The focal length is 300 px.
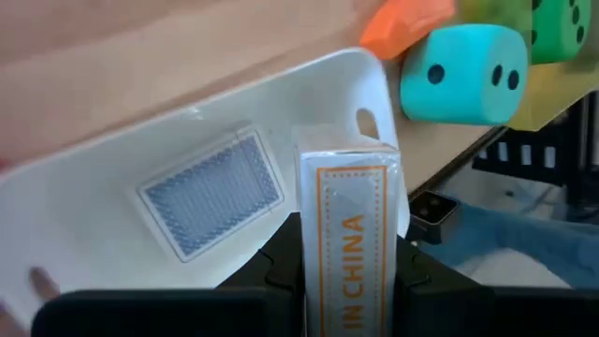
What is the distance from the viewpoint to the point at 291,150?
0.224 m

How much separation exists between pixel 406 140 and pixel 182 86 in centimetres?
22.7

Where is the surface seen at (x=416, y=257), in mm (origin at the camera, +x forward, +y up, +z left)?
(71, -20, -27)

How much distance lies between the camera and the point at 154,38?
182 mm

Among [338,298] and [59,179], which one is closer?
[338,298]

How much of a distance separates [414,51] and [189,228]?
24.3cm

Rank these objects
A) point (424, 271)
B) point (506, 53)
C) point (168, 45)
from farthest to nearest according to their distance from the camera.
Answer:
point (506, 53), point (168, 45), point (424, 271)

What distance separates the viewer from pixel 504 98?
0.849 feet

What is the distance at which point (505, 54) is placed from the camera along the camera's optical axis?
0.812 feet

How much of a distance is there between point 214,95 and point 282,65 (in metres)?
0.057

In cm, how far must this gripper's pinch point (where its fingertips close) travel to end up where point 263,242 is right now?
12.8

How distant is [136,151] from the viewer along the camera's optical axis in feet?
0.589

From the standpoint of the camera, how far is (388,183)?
0.061m

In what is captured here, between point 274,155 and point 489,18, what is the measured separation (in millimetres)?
274

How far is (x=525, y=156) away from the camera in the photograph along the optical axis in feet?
2.028

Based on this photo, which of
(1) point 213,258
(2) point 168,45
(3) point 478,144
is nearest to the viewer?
(2) point 168,45

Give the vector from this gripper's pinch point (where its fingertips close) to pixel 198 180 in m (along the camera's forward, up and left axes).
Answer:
(0.080, 0.014, 0.075)

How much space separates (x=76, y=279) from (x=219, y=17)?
7.25 inches

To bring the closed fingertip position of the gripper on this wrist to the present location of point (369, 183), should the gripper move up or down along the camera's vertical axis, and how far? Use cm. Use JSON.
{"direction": "up", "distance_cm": 1.7}

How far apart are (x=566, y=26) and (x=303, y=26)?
259 mm

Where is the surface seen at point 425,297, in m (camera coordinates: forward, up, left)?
(0.051, -0.021, -0.021)

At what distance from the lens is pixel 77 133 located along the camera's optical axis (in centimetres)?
17.1

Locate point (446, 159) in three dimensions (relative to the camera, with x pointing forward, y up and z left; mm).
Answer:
(366, 14, -175)

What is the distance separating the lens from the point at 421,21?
0.843 feet

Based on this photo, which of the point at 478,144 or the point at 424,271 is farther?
the point at 478,144

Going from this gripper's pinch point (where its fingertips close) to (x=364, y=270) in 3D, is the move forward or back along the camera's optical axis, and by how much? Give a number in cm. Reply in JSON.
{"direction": "back", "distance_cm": 4.6}

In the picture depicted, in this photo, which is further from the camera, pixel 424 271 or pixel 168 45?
pixel 168 45
